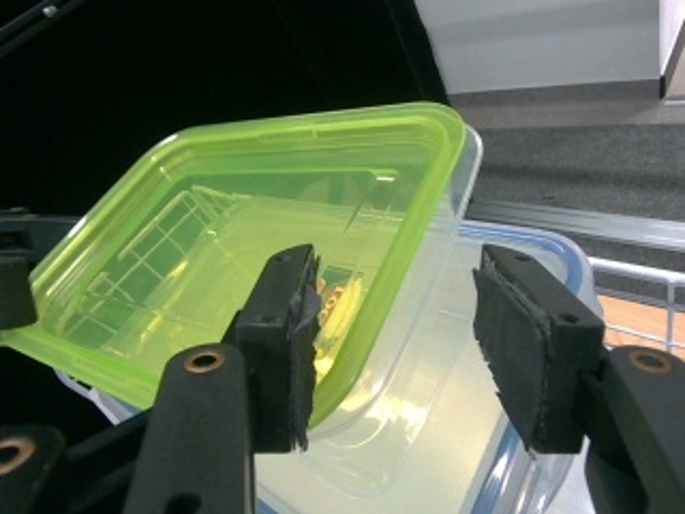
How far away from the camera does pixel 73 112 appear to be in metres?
0.99

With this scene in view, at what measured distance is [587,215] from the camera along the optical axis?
1283 millimetres

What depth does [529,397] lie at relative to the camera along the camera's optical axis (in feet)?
0.26

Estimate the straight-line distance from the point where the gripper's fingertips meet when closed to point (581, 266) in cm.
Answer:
6.5

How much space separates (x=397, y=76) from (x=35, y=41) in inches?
41.49

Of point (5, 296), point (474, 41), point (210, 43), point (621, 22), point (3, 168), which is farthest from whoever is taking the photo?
point (474, 41)

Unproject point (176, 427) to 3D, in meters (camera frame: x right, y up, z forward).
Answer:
(-0.020, -0.020, 0.057)

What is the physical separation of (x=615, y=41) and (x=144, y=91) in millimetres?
1337

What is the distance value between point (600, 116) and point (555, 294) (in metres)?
1.72

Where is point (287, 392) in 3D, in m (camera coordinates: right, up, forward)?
(-0.009, -0.022, 0.075)

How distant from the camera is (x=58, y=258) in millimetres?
213

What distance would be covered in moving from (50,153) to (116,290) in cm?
94.3

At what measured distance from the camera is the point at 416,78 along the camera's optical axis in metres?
1.67

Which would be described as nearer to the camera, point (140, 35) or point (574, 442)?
point (574, 442)

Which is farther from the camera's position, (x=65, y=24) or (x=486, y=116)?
(x=486, y=116)

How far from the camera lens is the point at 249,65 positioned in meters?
1.25

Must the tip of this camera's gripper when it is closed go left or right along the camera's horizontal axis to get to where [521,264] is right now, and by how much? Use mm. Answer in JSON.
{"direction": "right", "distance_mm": 24}

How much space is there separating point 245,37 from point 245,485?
4.377 ft

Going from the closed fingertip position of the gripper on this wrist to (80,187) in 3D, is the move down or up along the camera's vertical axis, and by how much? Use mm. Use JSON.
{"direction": "up", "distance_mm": 160}

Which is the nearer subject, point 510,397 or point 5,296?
point 510,397

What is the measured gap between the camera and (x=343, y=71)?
57.54 inches

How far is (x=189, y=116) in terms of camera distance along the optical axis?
117.7 cm

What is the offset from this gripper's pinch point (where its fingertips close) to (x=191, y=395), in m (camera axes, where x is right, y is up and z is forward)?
(-0.033, -0.012, -0.050)

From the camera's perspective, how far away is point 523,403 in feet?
0.27

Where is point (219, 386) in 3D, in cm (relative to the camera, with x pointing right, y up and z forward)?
(-1.6, -1.7, 6.3)

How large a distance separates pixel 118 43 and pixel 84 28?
6.9cm

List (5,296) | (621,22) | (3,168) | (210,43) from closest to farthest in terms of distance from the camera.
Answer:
(5,296)
(3,168)
(210,43)
(621,22)
